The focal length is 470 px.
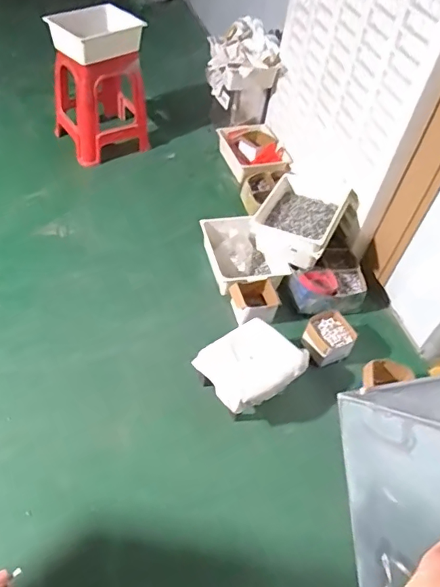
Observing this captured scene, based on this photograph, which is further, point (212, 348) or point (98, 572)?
point (212, 348)

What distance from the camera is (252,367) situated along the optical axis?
147.5cm

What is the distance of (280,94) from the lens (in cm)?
242.9

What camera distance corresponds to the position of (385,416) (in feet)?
2.05

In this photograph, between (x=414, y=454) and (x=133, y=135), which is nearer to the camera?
(x=414, y=454)

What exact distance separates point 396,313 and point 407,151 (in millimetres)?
606

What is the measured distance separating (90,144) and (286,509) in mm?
1856

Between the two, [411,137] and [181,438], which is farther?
[411,137]

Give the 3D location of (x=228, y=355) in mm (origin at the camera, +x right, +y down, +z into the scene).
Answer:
(23, 196, 1508)

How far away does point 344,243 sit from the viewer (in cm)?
191.7

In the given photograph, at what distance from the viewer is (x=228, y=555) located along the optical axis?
4.305 feet

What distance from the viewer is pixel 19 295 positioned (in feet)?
5.73

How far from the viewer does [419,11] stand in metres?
1.51

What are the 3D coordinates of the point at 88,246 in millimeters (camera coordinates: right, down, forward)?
(-560, -197, 1985)

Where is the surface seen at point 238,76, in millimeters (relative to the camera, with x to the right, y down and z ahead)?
(88, -1071, 2365)

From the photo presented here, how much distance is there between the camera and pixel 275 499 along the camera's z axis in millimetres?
1349

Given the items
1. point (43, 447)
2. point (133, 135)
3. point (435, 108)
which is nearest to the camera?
point (43, 447)

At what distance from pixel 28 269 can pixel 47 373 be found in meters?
0.50

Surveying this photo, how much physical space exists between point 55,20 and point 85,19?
135 mm

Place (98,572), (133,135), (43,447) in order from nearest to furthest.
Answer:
(98,572), (43,447), (133,135)

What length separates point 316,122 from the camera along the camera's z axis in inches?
85.05

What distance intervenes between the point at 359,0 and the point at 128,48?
96.9 cm

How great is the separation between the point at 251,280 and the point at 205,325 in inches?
10.76
